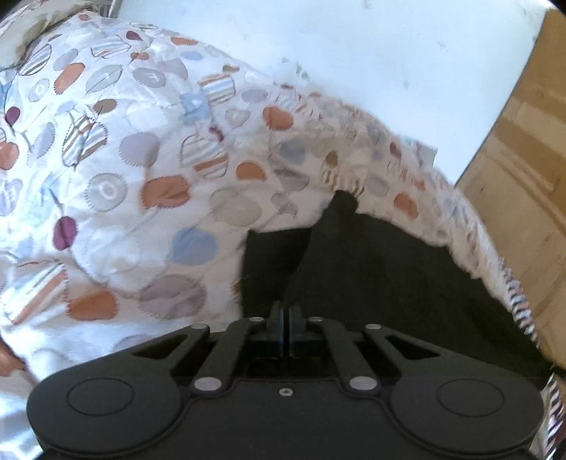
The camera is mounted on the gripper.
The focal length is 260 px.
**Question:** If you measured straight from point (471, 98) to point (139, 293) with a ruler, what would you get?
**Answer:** Approx. 1701 mm

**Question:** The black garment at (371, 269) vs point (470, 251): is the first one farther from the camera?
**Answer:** No

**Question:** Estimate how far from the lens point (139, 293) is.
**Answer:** Approx. 213 mm

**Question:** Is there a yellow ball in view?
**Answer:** No, there is no yellow ball in view.

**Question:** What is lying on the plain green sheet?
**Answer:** The sheet isn't plain green; it is pale with a pattern of coloured round spots, and a dark cloth item lies on it.

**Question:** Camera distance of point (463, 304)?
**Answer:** Approx. 361 mm

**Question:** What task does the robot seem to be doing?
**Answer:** Handling or folding a garment

